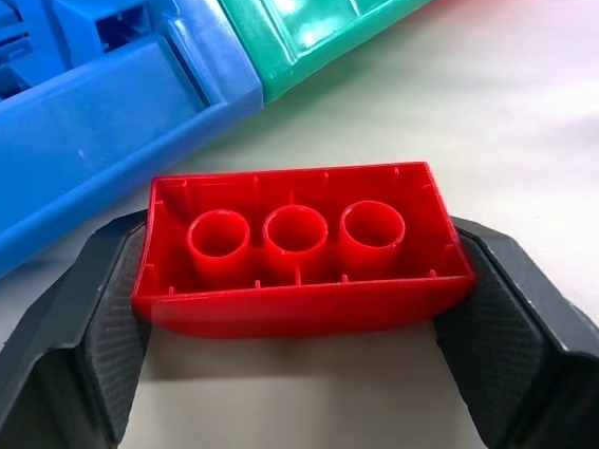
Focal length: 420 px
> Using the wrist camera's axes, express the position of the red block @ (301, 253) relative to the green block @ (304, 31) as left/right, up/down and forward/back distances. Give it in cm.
0.4 centimeters to the left; 5.2 centimeters down; 2.9 centimeters back
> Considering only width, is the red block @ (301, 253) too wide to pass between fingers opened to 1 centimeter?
yes
